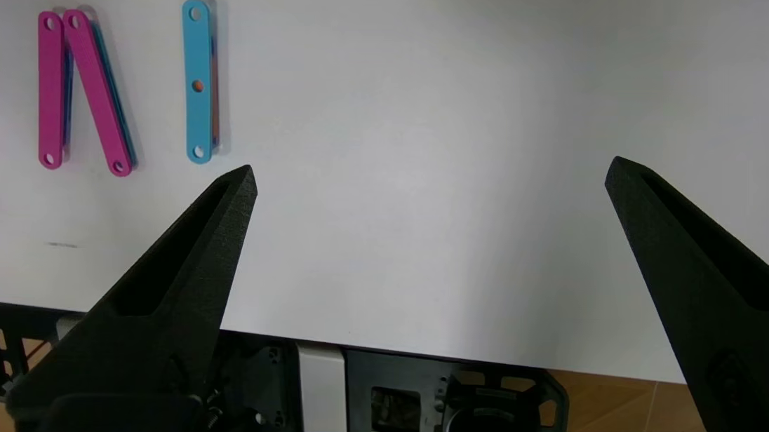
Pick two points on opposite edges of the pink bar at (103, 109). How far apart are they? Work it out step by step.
Actual size ≈ 12.8 cm
Edge pixels: (72, 10), (124, 176)
Size in pixels = √((124 - 72)² + (176 - 10)²) = 174 px
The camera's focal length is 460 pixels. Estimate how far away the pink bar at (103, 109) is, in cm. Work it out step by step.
Distance from the camera = focal length × actual size / size in pixels = 460 × 12.8 / 174 = 33.8 cm
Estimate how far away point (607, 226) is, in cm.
32.4
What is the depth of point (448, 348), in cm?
38.4
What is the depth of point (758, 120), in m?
0.285
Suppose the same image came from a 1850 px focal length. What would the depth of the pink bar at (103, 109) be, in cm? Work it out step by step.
Distance from the camera = focal length × actual size / size in pixels = 1850 × 12.8 / 174 = 136.1 cm
